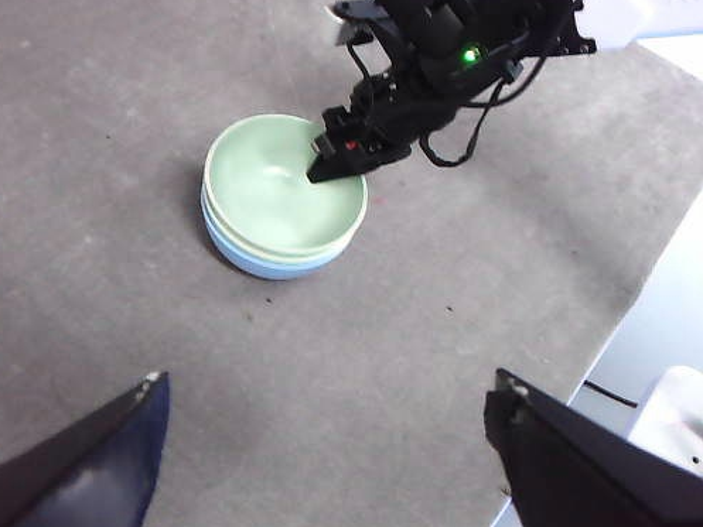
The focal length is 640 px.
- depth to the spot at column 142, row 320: 53.8 cm
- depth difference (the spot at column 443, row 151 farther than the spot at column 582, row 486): 61.6 cm
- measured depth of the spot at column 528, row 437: 11.2 cm
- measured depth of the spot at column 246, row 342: 54.3 cm
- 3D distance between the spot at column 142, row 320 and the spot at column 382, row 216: 25.2 cm
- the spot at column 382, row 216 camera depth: 64.3 cm
